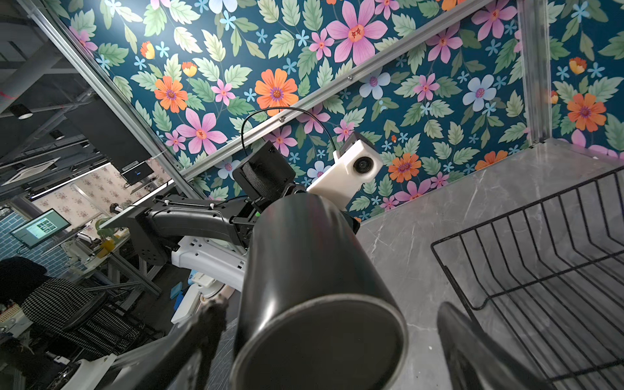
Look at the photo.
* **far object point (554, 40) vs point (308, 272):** point (554, 40)
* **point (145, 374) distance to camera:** 64 millimeters
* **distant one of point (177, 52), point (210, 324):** point (177, 52)
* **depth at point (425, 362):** 358 millimeters
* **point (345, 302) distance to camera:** 81 millimeters
